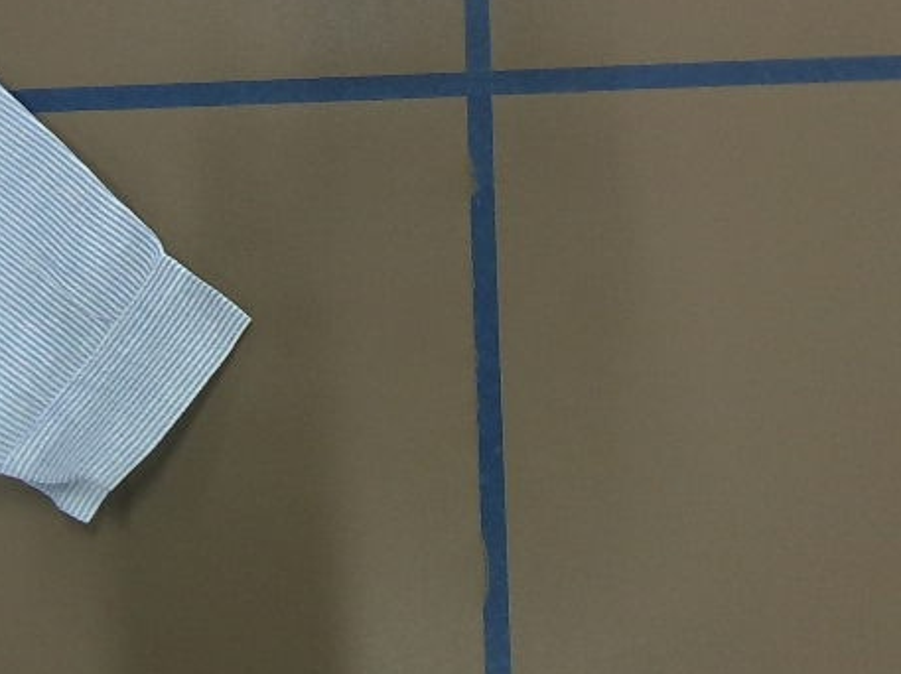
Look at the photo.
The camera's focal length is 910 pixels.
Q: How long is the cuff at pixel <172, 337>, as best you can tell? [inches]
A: 4.0 in.
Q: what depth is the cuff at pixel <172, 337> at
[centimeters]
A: 36.2 cm.
